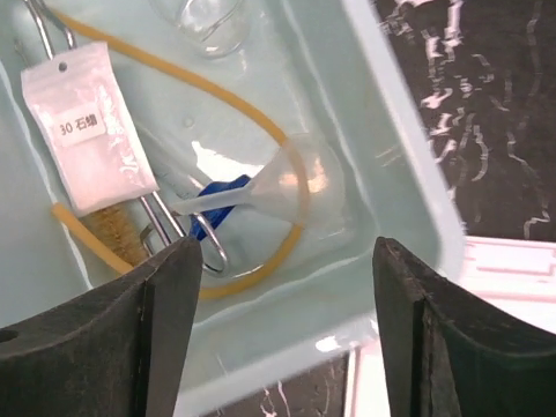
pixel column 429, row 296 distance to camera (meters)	0.095
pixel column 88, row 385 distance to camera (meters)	0.076
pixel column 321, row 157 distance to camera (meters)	0.345
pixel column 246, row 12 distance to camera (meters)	0.349
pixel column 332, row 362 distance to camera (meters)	0.358
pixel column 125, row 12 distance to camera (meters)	0.349
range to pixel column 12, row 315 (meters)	0.232
